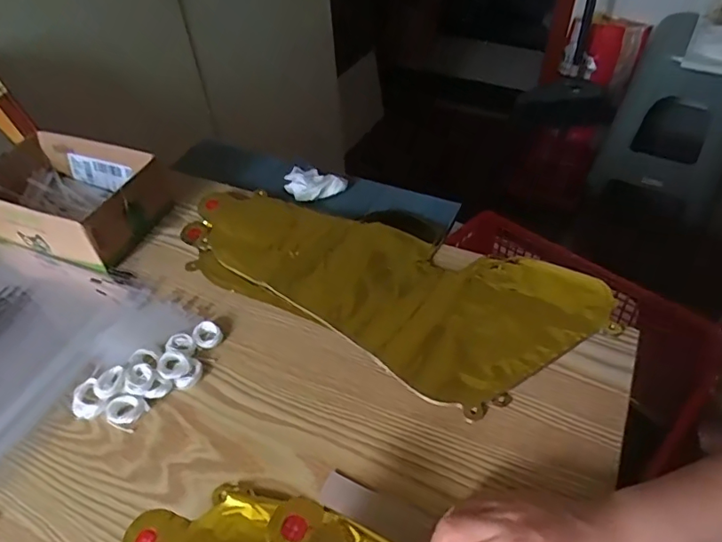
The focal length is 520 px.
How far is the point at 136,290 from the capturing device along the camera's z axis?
0.54 m

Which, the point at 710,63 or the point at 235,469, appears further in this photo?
the point at 710,63

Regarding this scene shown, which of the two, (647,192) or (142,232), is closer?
(142,232)

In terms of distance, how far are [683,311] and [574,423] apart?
1.755 ft

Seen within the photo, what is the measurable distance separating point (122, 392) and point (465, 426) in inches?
11.55

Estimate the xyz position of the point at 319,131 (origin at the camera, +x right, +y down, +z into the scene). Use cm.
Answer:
(-11.9, -40.0, 147.7)

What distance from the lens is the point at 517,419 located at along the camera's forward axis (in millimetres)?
419

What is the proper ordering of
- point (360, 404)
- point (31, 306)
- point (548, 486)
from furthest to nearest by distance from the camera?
1. point (31, 306)
2. point (360, 404)
3. point (548, 486)

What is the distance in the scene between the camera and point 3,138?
0.65m

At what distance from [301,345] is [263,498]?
141 millimetres

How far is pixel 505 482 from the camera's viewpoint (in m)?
0.38

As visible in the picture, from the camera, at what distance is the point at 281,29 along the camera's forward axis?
1.17 meters

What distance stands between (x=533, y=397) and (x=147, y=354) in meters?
0.34

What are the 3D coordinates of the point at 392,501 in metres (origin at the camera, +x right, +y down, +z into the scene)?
(0.023, 0.169, 0.378)

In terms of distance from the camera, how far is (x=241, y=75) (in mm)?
1238

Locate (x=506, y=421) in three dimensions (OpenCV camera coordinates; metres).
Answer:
(0.118, 0.122, 0.418)

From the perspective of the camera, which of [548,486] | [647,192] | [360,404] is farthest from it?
[647,192]

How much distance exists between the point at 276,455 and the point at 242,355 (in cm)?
10.5

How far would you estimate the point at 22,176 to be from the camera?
64.0cm

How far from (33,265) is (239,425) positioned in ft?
1.13

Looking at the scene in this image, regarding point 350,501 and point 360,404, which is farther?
point 360,404

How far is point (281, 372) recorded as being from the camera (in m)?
0.46

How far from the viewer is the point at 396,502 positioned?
377 mm
